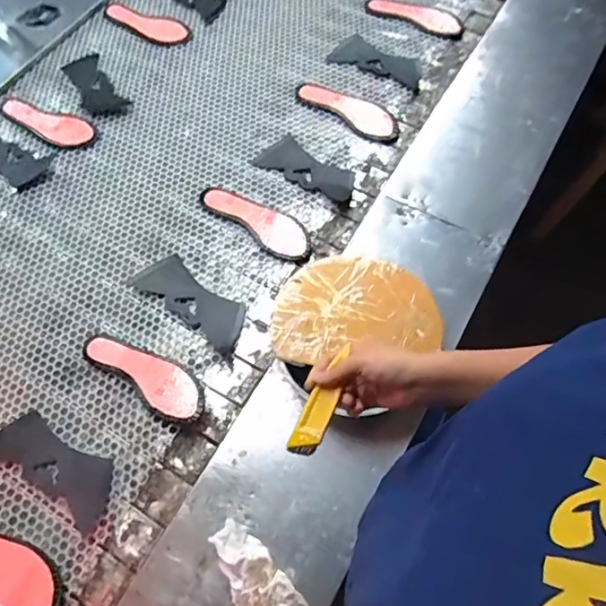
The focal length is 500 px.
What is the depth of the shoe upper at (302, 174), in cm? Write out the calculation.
Opposite edges: (261, 151), (352, 195)
Real span ~ 19.2 cm
Apparent span = sqrt((352 - 261)**2 + (195 - 151)**2) = 101 px
Depth = focal length * real span / apparent span = 500 * 19.2 / 101 = 95.0 cm
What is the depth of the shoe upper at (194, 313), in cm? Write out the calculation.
Opposite edges: (128, 279), (231, 359)
Real span ~ 22.0 cm
Apparent span = sqrt((231 - 128)**2 + (359 - 279)**2) = 130 px
Depth = focal length * real span / apparent span = 500 * 22.0 / 130 = 84.6 cm
